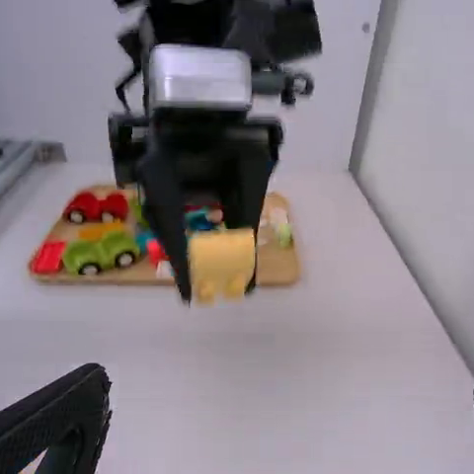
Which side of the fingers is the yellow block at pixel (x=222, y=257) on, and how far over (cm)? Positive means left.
3.6

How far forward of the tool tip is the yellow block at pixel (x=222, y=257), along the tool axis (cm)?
10.2

